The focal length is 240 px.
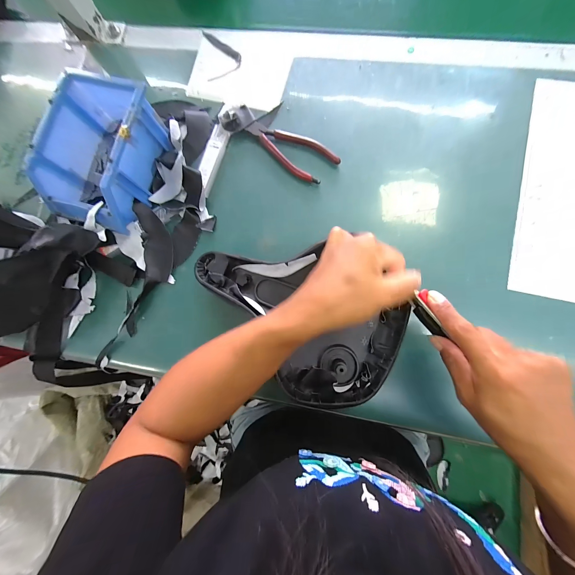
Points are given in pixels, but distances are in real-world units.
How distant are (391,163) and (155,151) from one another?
1.105ft

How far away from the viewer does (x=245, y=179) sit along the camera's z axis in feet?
1.127

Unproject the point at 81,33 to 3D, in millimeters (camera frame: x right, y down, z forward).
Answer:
(-342, -423, 402)

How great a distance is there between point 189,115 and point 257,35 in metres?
0.184

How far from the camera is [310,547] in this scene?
0.138 meters

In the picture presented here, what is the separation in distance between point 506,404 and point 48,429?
3.344ft

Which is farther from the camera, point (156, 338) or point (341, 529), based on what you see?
point (156, 338)

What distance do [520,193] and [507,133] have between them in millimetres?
89

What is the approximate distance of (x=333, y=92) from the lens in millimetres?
355

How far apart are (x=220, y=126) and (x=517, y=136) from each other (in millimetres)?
412

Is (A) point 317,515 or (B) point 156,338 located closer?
(A) point 317,515

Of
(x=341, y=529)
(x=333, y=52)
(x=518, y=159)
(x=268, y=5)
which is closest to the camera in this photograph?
(x=341, y=529)

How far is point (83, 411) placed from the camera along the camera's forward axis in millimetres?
673

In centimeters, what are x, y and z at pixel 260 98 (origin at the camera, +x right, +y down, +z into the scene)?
(-4.1, -28.4, 36.4)

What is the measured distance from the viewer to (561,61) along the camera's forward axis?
0.333 m

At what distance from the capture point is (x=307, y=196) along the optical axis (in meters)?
0.342

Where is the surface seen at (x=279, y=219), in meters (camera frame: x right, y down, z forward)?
(-0.011, -0.096, 0.343)

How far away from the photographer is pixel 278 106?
36.0 cm

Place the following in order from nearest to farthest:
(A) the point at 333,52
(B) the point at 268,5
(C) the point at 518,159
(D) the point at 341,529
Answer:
(D) the point at 341,529 → (C) the point at 518,159 → (A) the point at 333,52 → (B) the point at 268,5

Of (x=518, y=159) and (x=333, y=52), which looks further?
(x=333, y=52)

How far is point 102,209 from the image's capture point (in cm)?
31.6

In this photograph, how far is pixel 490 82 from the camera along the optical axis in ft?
1.119

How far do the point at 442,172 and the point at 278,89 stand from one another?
0.267 metres
